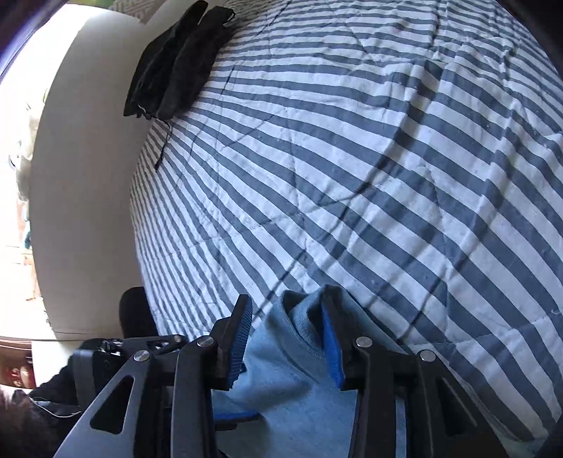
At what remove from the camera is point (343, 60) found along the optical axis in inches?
5.28

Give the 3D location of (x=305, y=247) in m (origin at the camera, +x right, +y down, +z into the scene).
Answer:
(0.016, 0.005, 0.147)

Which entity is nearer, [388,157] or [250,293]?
[388,157]

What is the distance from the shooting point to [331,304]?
10.4cm

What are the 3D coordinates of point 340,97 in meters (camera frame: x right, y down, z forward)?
(0.046, -0.111, 0.136)

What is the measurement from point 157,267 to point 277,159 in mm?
282

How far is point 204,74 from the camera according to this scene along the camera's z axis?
284 mm

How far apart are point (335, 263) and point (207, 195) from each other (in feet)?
0.552

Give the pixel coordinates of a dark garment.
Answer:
[175,59]

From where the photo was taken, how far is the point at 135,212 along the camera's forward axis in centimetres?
46.2

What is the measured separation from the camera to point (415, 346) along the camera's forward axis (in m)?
0.094

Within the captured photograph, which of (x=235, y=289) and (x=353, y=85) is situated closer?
(x=353, y=85)

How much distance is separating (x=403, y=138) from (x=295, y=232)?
0.324 feet

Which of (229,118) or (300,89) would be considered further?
(229,118)

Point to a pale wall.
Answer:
(84, 175)

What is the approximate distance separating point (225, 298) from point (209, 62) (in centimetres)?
40.1

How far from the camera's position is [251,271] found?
177 mm

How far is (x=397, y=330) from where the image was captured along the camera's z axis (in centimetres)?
10.3

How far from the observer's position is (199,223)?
23.8cm
